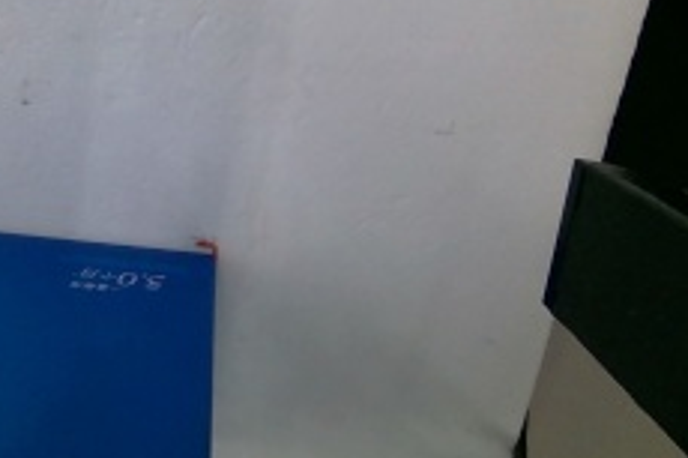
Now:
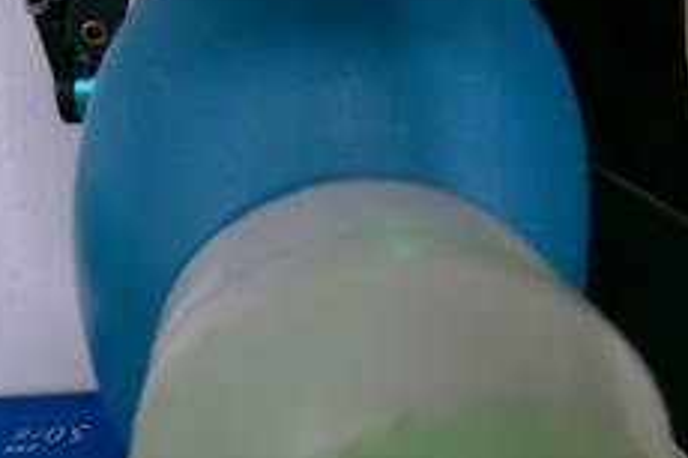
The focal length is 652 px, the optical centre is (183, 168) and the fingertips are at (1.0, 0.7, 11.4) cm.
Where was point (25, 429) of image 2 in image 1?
[93, 270]
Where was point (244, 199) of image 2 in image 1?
out of view
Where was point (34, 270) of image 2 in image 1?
[131, 95]
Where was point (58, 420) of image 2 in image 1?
[131, 267]
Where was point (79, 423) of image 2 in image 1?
[155, 273]
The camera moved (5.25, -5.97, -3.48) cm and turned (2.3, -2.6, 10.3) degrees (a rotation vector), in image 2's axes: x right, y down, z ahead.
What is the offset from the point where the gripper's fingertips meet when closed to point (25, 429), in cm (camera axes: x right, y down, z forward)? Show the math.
Match in image 1: (93, 270)
Lens distortion: small
Corrected for the turn = (93, 270) rotated by (-2.3, 2.6, -10.3) degrees = (144, 308)
Disparity in y = 308 − 429 = -121 px
Pixels from centre = 308 − 168 = 140 px
Depth = (focal length × move down − pixels from centre × move ahead) / disparity = (652 × (-5.97) − 140 × (-3.48)) / (-121) = (-3892.44 − (-487.2)) / (-121) = -3405.24 / (-121) = 28.1 cm
Right of the camera = (x − centre x) × depth / focal length = (25 − 183) × 28.1 / 652 = -6.8 cm
Down from the camera = (y − centre y) × depth / focal length = (429 − 168) × 28.1 / 652 = 11.2 cm
Offset = (right, down, depth) − fingertips = (-6.8, 11.2, 28.1) − (1.0, 0.7, 11.4) = (-7.8, 10.5, 16.7) cm
Between the fingers? no
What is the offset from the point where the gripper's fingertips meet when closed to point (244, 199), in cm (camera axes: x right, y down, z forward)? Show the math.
Match in image 1: out of view, so can't triangulate
Depth ≈ 6.5 cm
Right of the camera = (x − centre x) × depth / focal length = (244 − 183) × 6.5 / 652 = 0.6 cm
Down from the camera = (y − centre y) × depth / focal length = (199 − 168) × 6.5 / 652 = 0.3 cm
Offset = (right, down, depth) − fingertips = (0.6, 0.3, 6.5) − (1.0, 0.7, 11.4) = (-0.4, -0.4, -4.9) cm
Between the fingers? no
